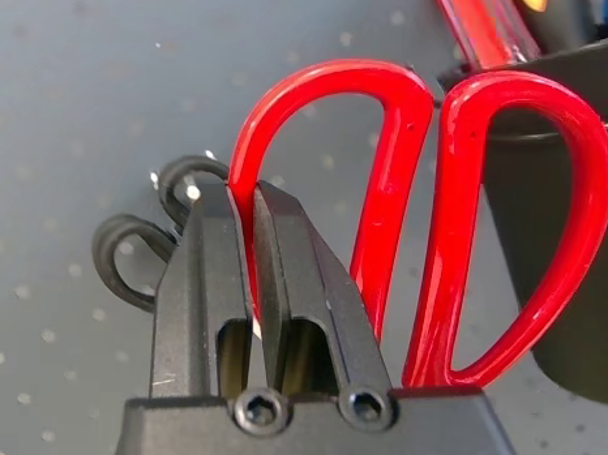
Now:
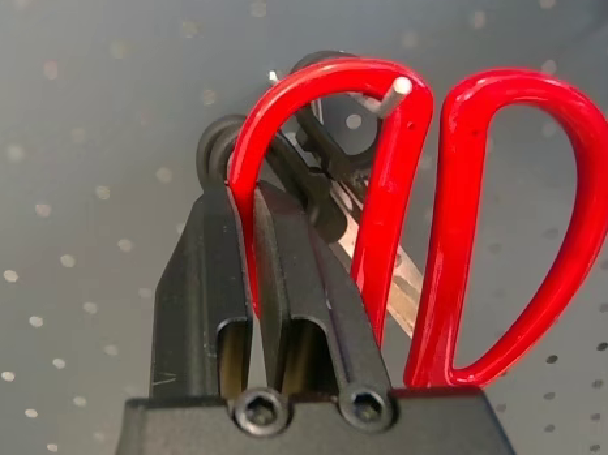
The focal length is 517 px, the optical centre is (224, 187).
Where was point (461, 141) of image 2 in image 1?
moved
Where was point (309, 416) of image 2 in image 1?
on the gripper
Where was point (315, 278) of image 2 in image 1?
on the gripper
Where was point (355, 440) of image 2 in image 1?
on the gripper
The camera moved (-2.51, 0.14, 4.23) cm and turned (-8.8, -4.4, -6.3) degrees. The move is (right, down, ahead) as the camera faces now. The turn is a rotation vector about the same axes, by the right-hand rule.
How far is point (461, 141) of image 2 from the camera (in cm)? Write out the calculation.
Match in image 1: it moved, so can't triangulate
Depth by eye ≈ 12.2 cm
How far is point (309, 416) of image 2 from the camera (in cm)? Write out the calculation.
Match in image 1: it moves with the camera, so can't triangulate
Depth by eye ≈ 6.8 cm
